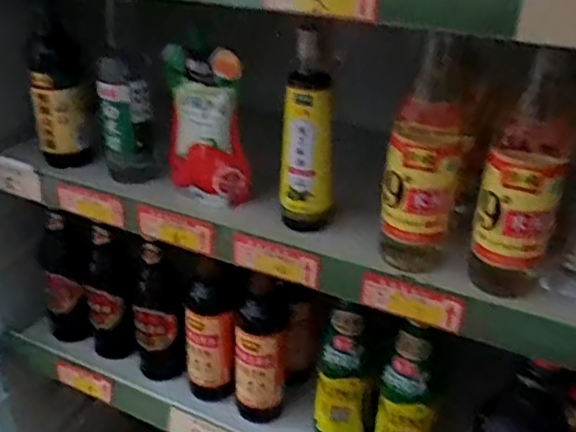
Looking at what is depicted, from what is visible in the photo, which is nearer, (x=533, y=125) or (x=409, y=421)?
(x=533, y=125)

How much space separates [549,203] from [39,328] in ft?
2.457

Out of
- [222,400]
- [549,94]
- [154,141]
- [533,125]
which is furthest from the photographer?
[222,400]

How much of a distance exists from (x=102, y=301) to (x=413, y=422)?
1.455 feet

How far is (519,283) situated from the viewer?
559 millimetres

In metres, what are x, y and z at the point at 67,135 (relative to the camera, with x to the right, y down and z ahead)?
(-0.270, -0.099, 0.756)

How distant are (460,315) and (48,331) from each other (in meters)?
0.647

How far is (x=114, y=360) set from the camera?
2.897ft

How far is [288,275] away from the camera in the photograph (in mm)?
617

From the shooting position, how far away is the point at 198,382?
0.820m

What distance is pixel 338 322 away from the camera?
68.2 cm

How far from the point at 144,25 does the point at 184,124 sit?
4.42 inches

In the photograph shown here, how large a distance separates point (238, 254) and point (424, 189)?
0.670 ft

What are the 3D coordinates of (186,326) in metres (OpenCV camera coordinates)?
(-0.131, 0.142, 0.796)

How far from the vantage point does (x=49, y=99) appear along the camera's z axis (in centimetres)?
74.3

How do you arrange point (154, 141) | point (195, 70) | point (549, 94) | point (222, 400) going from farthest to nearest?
point (222, 400) → point (154, 141) → point (195, 70) → point (549, 94)

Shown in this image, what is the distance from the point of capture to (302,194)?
0.639 m

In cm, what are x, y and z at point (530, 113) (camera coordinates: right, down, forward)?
(21.7, -9.2, 55.3)

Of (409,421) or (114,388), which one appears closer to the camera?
(409,421)

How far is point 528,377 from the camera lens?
57.1 centimetres

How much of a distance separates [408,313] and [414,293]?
0.022 m

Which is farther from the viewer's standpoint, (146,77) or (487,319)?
(146,77)

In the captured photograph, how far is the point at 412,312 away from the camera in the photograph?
564 mm
